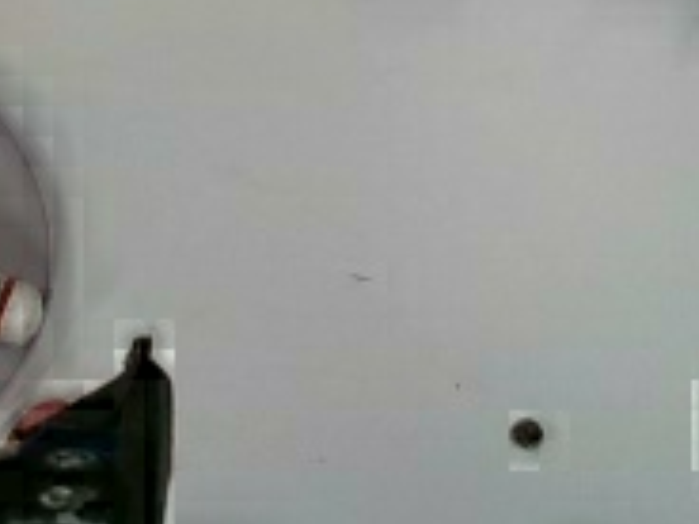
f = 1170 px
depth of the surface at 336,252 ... 25.9 inches
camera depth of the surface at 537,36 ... 26.6 inches
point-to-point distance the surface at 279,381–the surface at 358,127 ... 5.9 inches
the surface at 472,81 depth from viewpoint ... 26.4 inches
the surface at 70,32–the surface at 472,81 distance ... 9.0 inches
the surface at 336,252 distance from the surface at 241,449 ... 4.8 inches
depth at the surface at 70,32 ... 25.2 inches
